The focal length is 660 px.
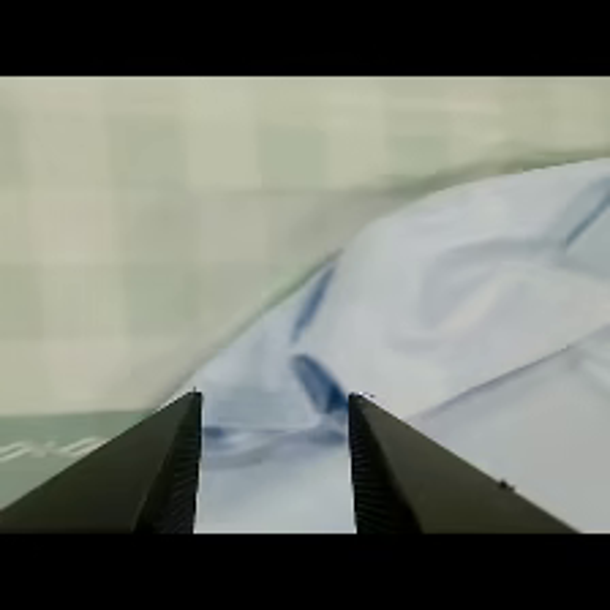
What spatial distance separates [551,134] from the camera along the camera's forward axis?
408 mm

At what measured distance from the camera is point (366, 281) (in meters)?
0.37

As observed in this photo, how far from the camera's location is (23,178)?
1.054 ft

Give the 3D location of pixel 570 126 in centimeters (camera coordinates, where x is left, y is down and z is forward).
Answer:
(-18.0, -11.9, 41.2)

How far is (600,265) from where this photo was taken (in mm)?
420

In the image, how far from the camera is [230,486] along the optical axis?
354 millimetres

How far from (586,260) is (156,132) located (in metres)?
0.28

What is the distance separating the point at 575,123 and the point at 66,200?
1.023ft

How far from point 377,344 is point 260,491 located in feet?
0.35

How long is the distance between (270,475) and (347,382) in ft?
0.22

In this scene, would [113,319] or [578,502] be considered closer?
[113,319]

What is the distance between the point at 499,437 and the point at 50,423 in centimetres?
26.0

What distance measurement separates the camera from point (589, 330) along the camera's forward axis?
1.371 ft

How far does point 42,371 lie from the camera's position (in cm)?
32.7

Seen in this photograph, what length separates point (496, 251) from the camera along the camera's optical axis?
0.40 metres

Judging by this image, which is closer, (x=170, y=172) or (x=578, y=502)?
(x=170, y=172)

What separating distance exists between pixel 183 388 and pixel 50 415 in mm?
68

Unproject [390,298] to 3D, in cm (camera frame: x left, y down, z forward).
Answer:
(-6.2, -1.0, 37.8)

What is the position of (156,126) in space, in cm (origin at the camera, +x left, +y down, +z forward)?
(6.6, -9.8, 33.8)

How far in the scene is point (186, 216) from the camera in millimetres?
344
